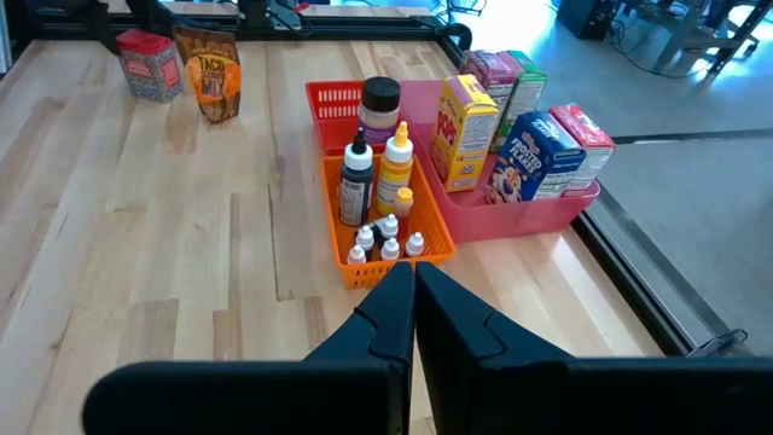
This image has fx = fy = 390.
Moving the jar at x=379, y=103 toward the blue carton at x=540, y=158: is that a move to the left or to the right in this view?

right

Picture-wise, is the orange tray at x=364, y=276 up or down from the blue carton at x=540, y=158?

down

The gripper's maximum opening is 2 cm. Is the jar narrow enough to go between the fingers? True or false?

False

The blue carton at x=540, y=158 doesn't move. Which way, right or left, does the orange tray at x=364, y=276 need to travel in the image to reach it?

right

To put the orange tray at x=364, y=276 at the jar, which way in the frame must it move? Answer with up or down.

up

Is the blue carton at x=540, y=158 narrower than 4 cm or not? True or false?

False

